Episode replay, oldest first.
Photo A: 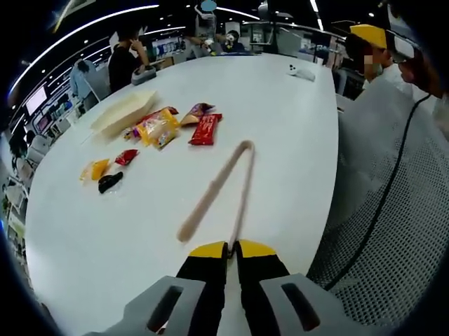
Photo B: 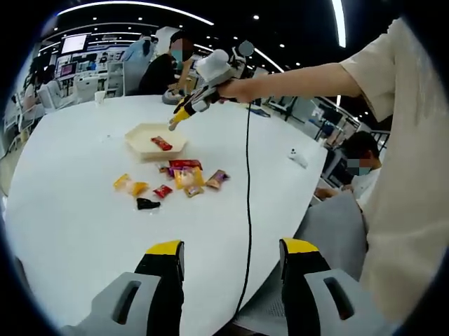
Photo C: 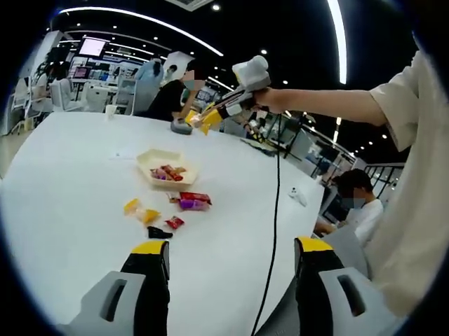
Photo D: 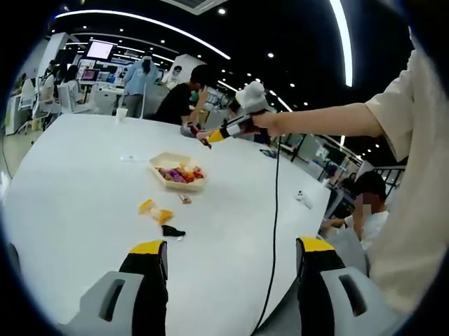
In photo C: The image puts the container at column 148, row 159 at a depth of 46 cm.
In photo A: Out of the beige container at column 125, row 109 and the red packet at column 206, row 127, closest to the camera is the red packet.
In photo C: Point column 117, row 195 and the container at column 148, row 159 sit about 21 cm from each other.
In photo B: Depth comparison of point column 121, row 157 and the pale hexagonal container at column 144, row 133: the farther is the pale hexagonal container at column 144, row 133.
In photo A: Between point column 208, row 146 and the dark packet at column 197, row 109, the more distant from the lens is the dark packet at column 197, row 109.
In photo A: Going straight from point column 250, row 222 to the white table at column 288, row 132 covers 16 cm.
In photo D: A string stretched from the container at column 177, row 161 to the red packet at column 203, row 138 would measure 21 cm.
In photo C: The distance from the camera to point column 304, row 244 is 9 cm.
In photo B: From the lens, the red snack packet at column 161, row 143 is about 42 cm away.
